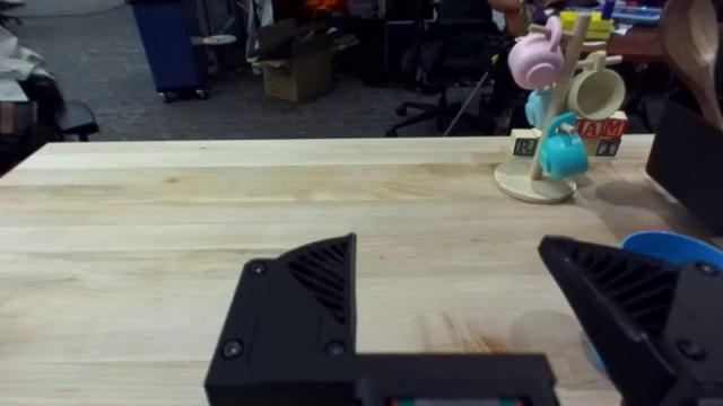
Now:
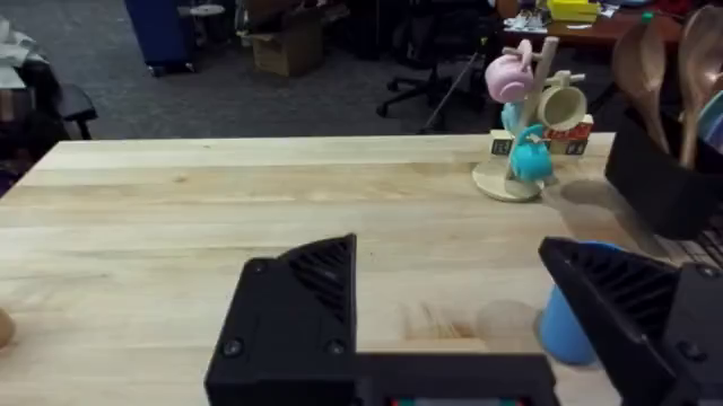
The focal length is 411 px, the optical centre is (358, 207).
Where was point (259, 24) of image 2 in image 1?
[269, 50]
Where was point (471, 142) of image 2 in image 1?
[490, 144]
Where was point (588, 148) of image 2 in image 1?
[620, 149]
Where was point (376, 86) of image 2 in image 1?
[385, 111]
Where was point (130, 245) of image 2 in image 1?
[106, 246]
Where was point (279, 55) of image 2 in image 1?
[288, 81]
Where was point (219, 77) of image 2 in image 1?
[229, 103]
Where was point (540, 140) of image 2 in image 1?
[573, 129]
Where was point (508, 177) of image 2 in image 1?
[535, 177]
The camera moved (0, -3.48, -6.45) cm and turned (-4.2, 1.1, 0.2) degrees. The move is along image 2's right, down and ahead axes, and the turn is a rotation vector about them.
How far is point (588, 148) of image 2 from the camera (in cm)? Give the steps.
Match in image 1: (620, 149)
Lens distortion: small
Without the rotation = (620, 149) rotated by (4.2, -1.1, -0.2) degrees = (612, 118)
Disparity in y = 118 − 148 = -30 px
Pixels from centre = 118 − 207 = -89 px
Depth = (focal length × move down − pixels from centre × move ahead) / disparity = (411 × (-3.48) − (-89) × (-6.45)) / (-30) = (-1430.28 − 574.05) / (-30) = -2004.33 / (-30) = 66.8 cm
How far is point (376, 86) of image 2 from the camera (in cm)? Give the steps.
Match in image 1: (385, 111)
Lens distortion: small
Without the rotation = (385, 111) rotated by (4.2, -1.1, -0.2) degrees = (377, 79)
Disparity in y = 79 − 86 = -7 px, too small to triangulate
Depth ≈ 310.9 cm
